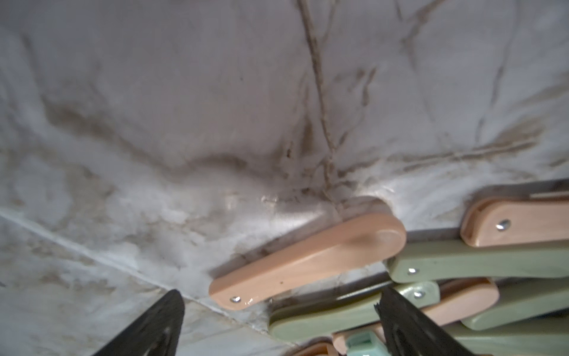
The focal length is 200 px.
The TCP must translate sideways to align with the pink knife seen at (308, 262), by 12 mm to the right.
